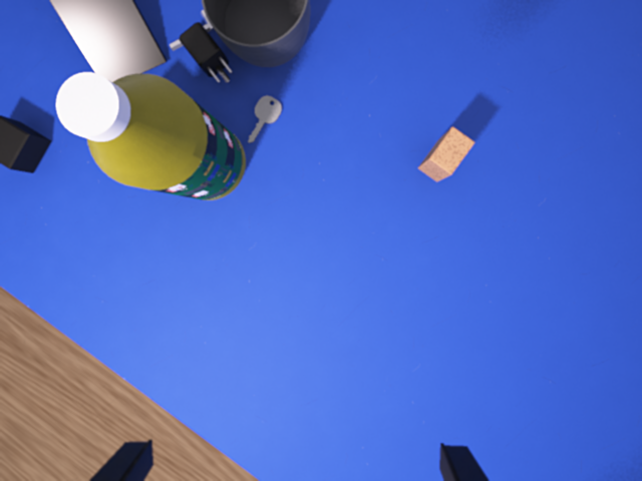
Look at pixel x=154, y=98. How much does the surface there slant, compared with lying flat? 63 deg
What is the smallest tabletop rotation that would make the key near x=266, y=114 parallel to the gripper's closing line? 58 deg
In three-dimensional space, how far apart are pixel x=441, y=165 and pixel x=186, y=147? 18.7 cm
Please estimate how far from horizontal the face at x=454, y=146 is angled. 0 deg
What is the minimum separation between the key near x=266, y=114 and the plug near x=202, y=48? 2.8 cm
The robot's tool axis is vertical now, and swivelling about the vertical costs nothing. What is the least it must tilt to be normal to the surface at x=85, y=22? 32 deg
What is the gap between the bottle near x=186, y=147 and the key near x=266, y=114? 0.6 cm
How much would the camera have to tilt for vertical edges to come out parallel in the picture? 87 deg
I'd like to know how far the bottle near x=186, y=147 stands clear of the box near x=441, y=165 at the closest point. 15.0 cm
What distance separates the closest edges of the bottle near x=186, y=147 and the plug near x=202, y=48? 3.1 cm
